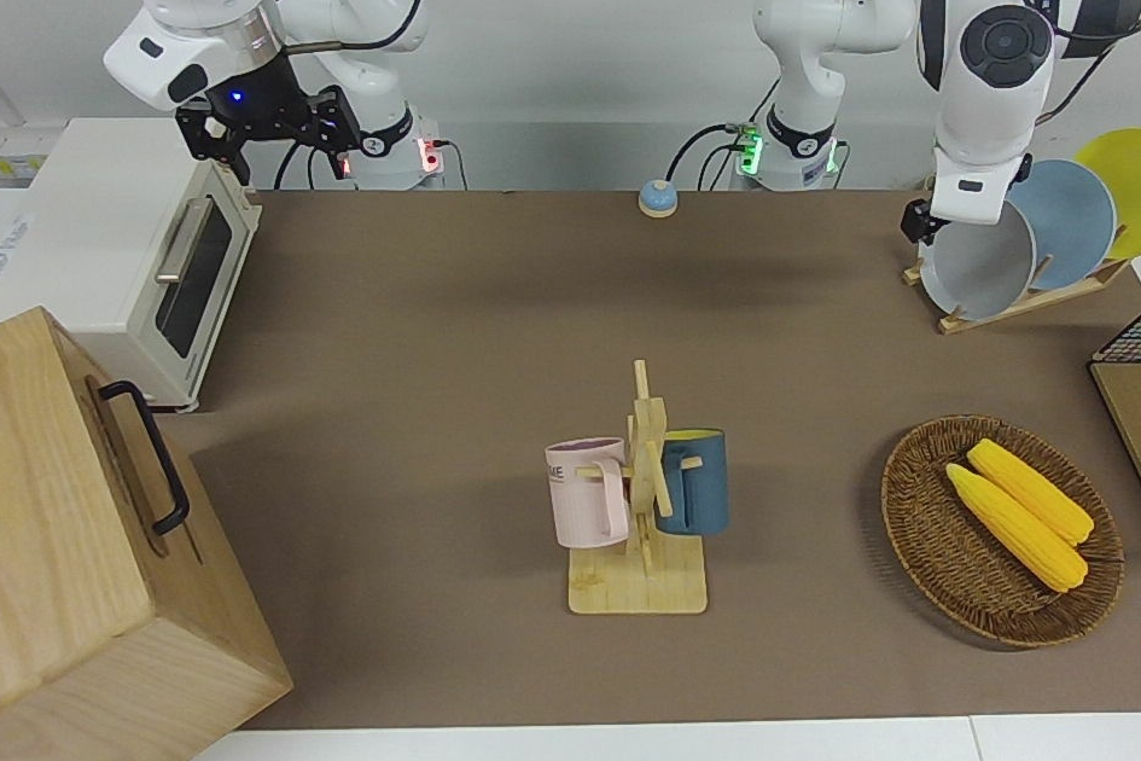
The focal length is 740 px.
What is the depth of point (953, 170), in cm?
74.5
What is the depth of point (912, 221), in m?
0.87
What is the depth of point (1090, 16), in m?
0.65
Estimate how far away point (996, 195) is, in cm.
73.0
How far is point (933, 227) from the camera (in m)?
0.88
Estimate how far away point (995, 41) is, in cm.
62.2
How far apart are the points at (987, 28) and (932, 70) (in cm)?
8.4
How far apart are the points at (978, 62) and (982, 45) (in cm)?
1.4
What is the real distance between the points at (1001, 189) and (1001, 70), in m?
0.15
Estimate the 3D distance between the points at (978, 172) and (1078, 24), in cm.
14.7
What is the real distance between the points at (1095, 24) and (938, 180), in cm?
18.0
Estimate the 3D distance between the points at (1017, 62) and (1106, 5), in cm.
11.8
